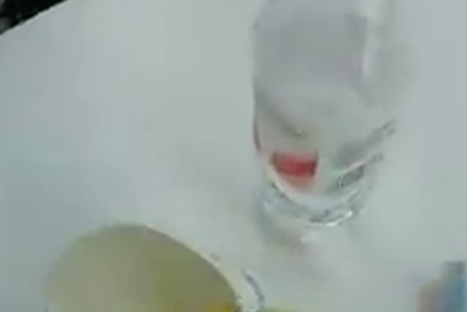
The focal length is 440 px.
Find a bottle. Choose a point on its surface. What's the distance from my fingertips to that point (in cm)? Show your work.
Where the fingertips would meet: at (281, 305), depth ≈ 12.8 cm
Bottle: at (331, 63), depth ≈ 13.0 cm
Forward = object depth - fingertip depth = 13.0 - 12.8 = 0.2 cm
Right of the fingertips ≈ 1.5 cm
Down from the fingertips ≈ -7.5 cm
Distance = √(forward² + right² + down²) = √(0.2² + 1.5² + (-7.5)²) = 7.7 cm
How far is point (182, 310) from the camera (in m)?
0.12
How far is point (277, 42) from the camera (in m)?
0.14
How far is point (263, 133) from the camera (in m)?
0.17
